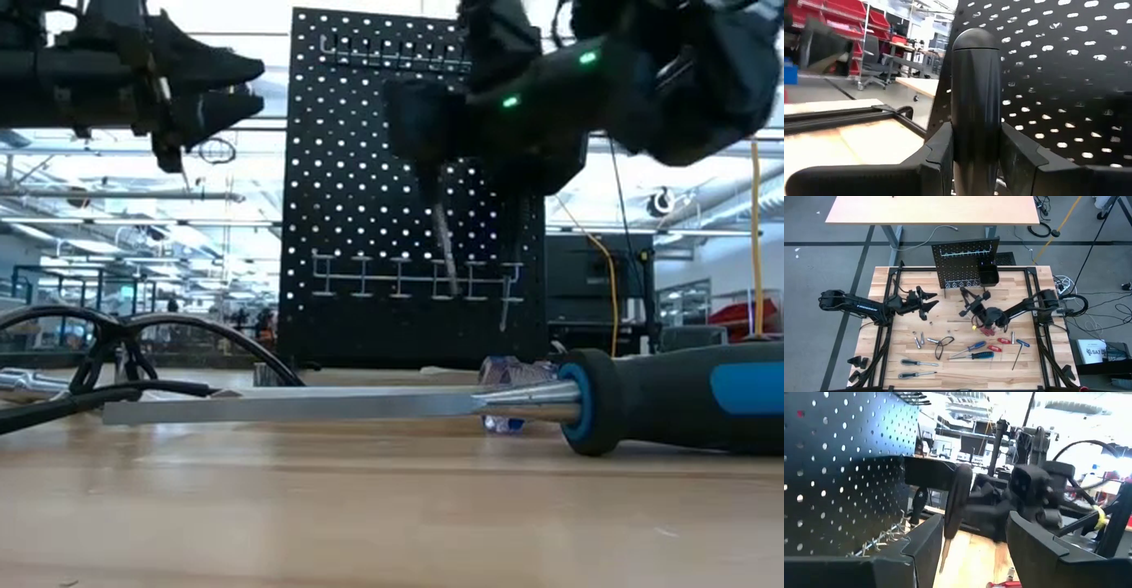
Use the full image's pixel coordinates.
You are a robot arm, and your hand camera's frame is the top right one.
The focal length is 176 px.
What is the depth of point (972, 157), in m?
0.094
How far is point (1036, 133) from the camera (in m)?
0.216
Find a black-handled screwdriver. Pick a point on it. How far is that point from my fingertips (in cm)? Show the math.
Where the fingertips would meet: at (975, 129), depth ~ 10.9 cm
Black-handled screwdriver: at (975, 103), depth ~ 8.9 cm
Ahead = object depth - fingertip depth = 8.9 - 10.9 = -2.0 cm
Right of the fingertips ~ -0.2 cm
Down from the fingertips ~ -1.6 cm
Straight-line distance = sqrt(ahead**2 + right**2 + down**2) = sqrt((-2.0)**2 + (-0.2)**2 + (-1.6)**2) = 2.6 cm
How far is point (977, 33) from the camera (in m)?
0.089
